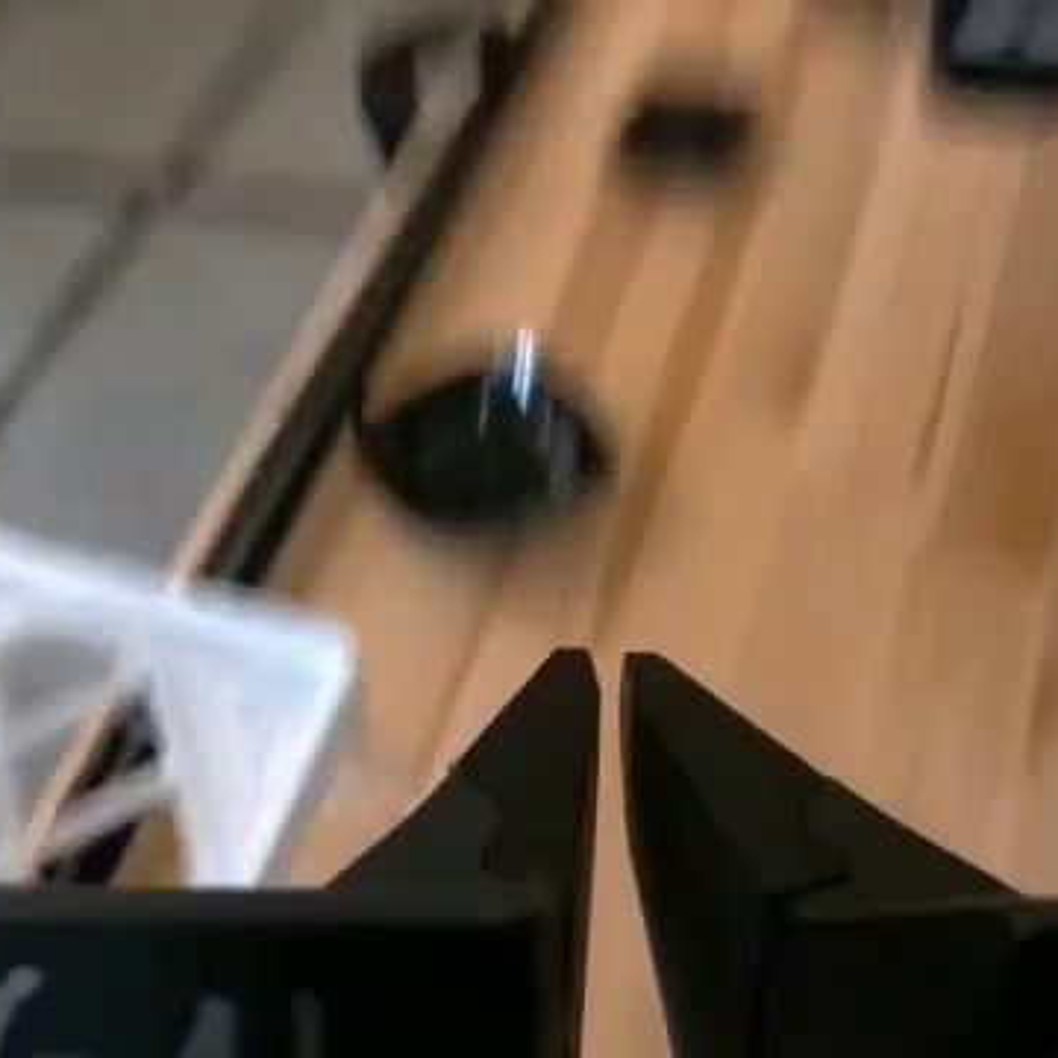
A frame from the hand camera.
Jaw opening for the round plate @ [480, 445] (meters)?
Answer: Maybe 0.08 m.
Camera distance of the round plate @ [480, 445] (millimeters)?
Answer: Somewhere near 369 mm.
